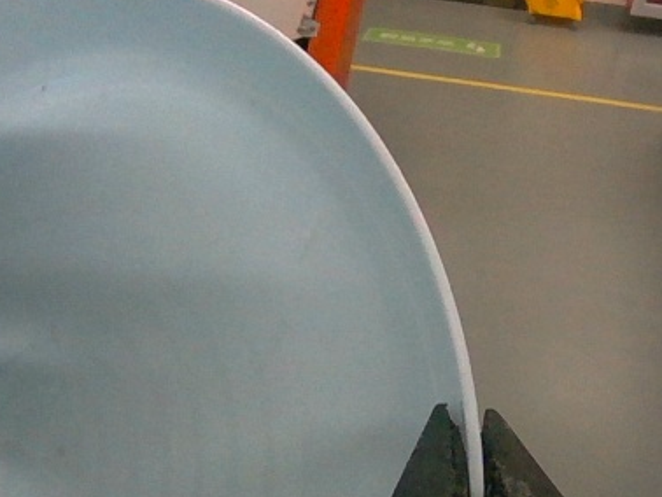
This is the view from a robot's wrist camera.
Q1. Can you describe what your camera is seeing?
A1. Dark gripper fingers are holding the white rim of a large, round, pale blue dish or plate, with a grey floor marked by a yellow line and a green patch in the background.

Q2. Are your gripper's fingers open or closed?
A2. Nearly closed, pinching a rim

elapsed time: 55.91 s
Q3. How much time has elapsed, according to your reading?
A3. The elapsed time is 55.91 s.

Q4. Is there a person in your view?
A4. No, there is no person in view.

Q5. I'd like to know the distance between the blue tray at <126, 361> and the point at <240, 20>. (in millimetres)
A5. 66 mm.

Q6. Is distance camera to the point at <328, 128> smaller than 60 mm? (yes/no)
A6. No.

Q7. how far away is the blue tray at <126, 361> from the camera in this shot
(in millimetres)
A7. 136 mm.

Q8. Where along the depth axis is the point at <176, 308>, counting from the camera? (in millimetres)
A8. 132 mm.

